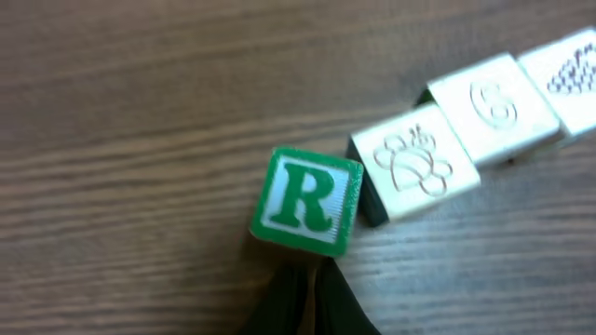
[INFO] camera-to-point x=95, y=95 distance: 15 centimetres
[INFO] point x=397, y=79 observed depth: 13 centimetres
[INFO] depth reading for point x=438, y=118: 10 centimetres
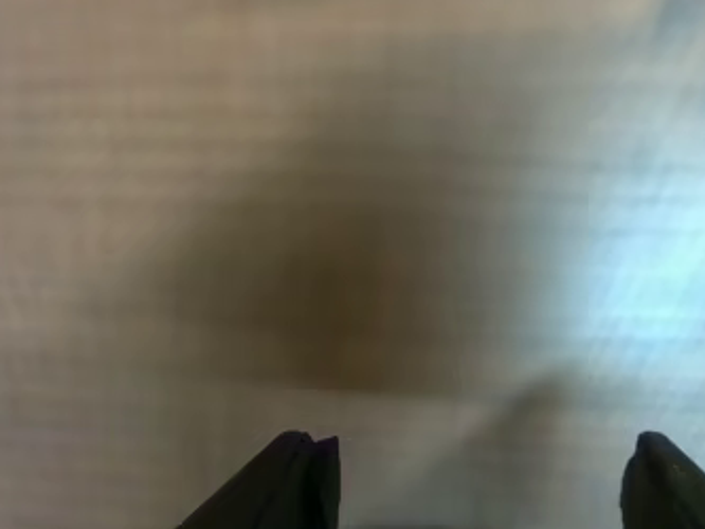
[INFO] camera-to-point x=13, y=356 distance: 16 centimetres
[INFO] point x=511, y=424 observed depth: 13 centimetres
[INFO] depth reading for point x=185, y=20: 15 centimetres
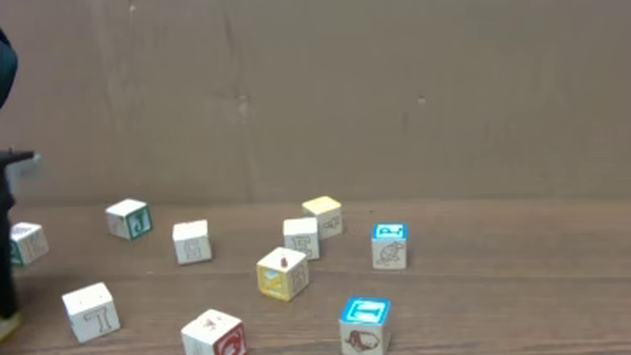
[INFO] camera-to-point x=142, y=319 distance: 46 centimetres
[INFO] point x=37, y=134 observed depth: 68 centimetres
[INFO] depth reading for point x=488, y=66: 57 centimetres
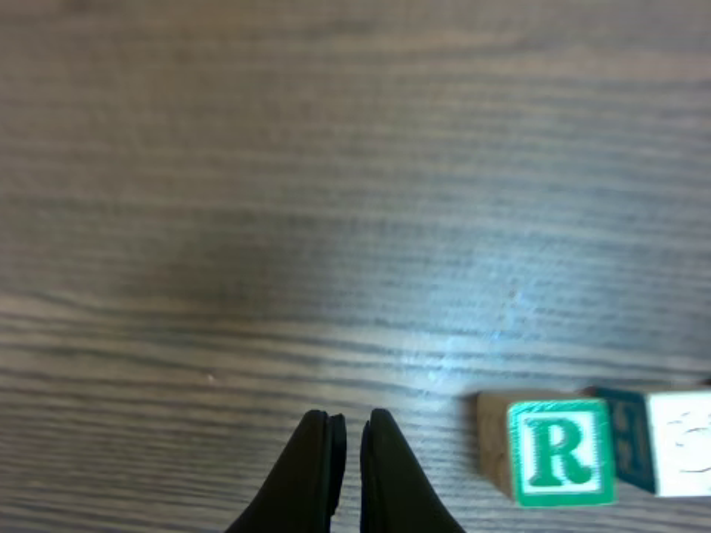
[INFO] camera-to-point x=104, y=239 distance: 18 centimetres
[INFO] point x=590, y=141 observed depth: 19 centimetres
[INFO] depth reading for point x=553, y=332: 18 centimetres
